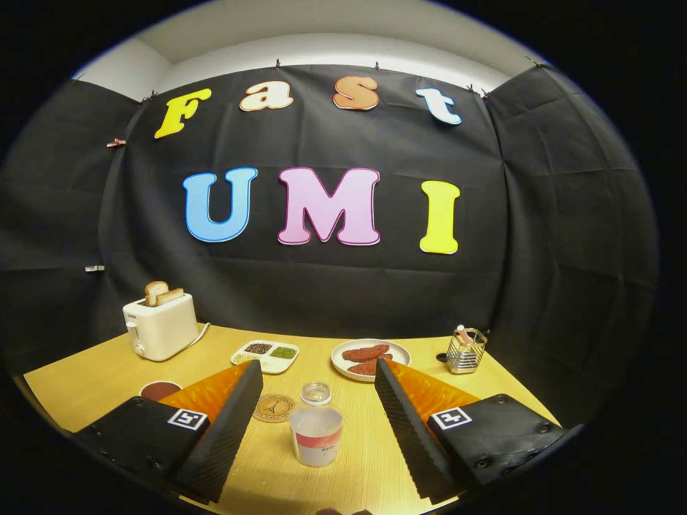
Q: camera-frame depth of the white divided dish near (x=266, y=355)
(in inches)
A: Approx. 20.2 inches.
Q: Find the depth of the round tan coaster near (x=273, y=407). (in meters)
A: Approx. 0.316 meters.
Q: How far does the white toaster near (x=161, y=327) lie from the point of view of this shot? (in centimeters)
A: Approx. 41.9 centimeters.
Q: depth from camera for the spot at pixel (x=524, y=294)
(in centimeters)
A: Approx. 69.3 centimeters.
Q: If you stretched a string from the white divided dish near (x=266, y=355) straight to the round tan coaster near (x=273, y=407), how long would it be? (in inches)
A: Approx. 8.2 inches.
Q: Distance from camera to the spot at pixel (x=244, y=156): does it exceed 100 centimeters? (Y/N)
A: N.
